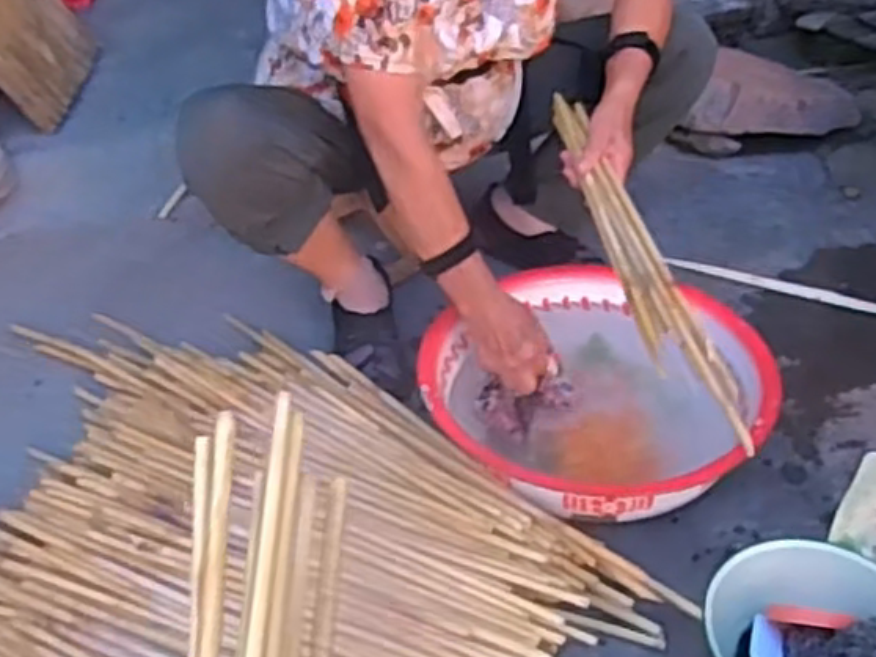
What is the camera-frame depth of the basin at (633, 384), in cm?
119.1
